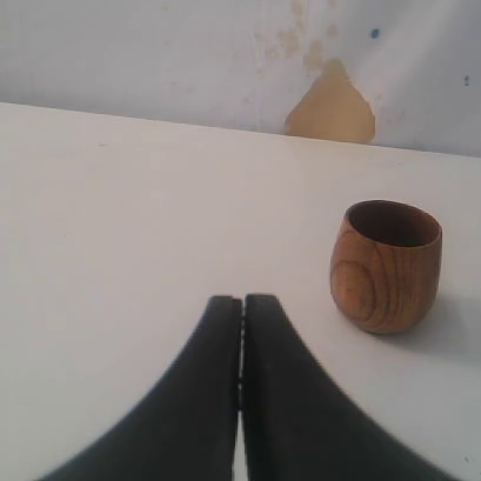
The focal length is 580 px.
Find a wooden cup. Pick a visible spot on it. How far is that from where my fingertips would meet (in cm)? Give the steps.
Where the fingertips would meet: pixel (242, 326), depth ≈ 12.0 cm
Wooden cup: pixel (388, 246), depth ≈ 37.1 cm
Ahead = object depth − fingertip depth = 37.1 − 12.0 = 25.1 cm
Right of the fingertips ≈ 9.7 cm
Down from the fingertips ≈ 1.5 cm
Total distance = √(ahead² + right² + down²) = √(25.1² + 9.7² + 1.5²) = 27.0 cm
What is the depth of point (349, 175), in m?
0.659
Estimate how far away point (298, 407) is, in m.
0.076
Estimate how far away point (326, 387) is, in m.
0.081
